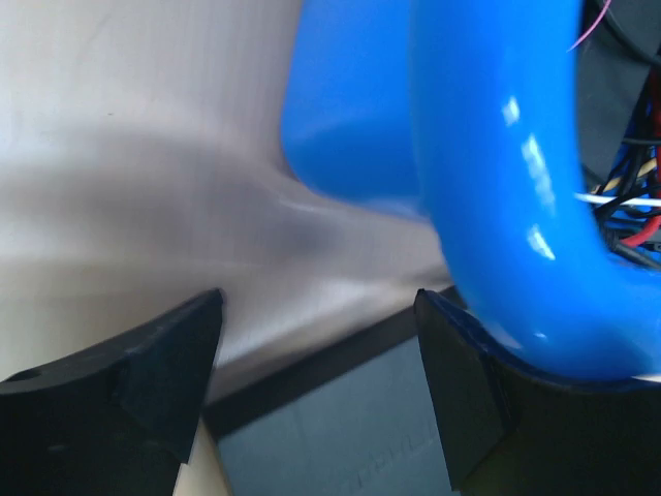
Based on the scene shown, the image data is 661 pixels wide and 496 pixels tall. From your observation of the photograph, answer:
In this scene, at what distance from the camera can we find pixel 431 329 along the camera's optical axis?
125mm

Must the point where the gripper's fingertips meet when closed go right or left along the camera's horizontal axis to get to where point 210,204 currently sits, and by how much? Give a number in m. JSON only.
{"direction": "left", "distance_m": 0.038}

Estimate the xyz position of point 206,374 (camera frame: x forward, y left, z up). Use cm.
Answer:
(13.1, 4.1, -3.9)

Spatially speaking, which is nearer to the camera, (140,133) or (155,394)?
(155,394)

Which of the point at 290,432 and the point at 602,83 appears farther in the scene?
the point at 602,83

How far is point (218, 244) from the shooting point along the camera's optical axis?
0.481 ft

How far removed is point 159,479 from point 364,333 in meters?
0.106

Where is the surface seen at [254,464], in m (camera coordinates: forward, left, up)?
(0.141, 0.028, -0.074)

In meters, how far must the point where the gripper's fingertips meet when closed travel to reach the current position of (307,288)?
0.020

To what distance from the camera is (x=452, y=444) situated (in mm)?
104

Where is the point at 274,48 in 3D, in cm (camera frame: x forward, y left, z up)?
(14.8, 2.2, 7.6)

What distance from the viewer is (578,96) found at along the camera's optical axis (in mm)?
185

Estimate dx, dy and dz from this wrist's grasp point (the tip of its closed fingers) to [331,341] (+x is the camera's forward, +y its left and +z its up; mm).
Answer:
(30, -5, -23)

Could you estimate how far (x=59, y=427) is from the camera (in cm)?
6.2

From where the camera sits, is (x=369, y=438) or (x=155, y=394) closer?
(x=155, y=394)

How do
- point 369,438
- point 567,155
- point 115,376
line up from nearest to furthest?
1. point 567,155
2. point 115,376
3. point 369,438

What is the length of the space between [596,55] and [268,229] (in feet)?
0.569

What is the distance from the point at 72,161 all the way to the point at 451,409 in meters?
0.130

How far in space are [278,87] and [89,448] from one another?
0.420 feet

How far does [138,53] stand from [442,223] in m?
0.116

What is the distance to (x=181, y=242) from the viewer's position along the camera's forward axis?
14.0 cm

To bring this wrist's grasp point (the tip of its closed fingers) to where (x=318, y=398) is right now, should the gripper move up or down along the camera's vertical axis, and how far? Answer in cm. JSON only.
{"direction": "down", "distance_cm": 3.8}

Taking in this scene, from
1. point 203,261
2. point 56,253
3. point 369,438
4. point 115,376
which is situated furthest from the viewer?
point 369,438

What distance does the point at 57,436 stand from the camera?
2.42 inches

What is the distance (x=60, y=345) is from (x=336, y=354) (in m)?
0.099

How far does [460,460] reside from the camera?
0.323ft

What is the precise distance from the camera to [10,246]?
11.5 centimetres
